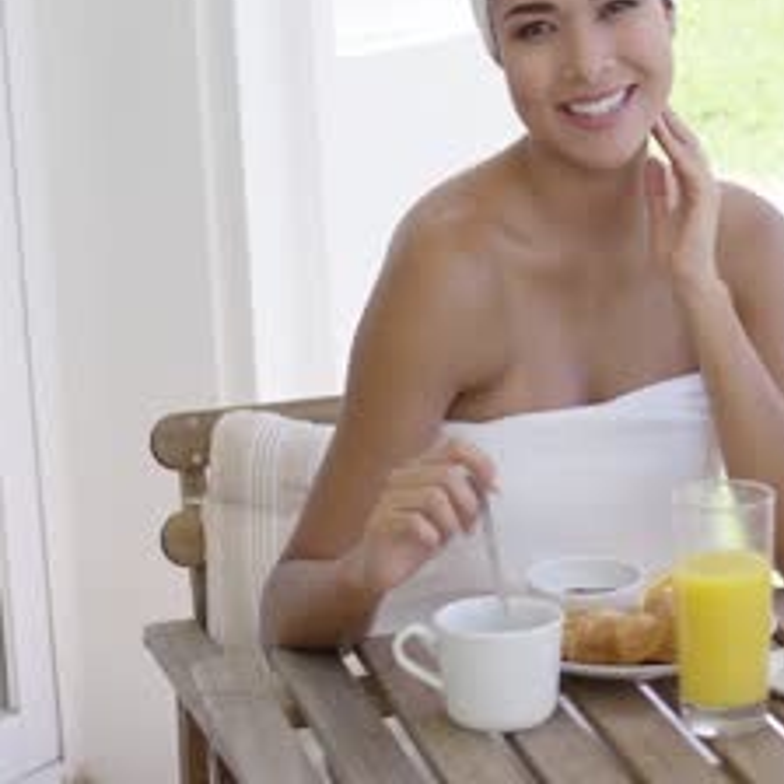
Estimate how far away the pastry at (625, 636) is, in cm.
232.6
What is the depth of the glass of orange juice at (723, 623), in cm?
225.5
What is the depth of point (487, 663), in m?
2.233
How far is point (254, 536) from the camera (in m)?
2.672
